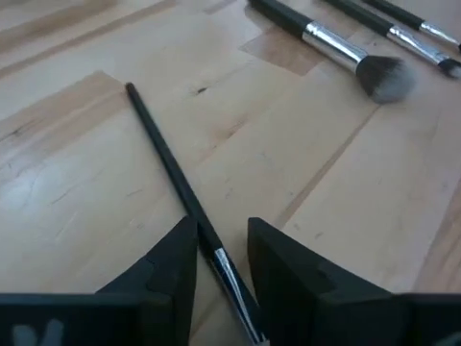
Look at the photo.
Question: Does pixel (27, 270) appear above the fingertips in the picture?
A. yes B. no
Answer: B.

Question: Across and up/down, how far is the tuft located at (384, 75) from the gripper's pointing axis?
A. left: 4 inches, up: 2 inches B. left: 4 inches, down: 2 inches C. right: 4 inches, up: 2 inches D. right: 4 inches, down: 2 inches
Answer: C.

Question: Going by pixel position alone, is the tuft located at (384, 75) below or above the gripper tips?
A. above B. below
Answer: A.

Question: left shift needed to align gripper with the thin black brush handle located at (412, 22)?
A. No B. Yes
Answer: A.

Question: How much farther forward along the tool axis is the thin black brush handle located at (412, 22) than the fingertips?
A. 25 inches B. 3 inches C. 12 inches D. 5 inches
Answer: D.

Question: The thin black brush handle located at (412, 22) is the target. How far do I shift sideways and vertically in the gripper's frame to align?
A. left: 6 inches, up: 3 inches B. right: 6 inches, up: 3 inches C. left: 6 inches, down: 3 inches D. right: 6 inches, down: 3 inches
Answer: B.

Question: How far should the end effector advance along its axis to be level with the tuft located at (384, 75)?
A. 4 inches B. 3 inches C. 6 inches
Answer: B.

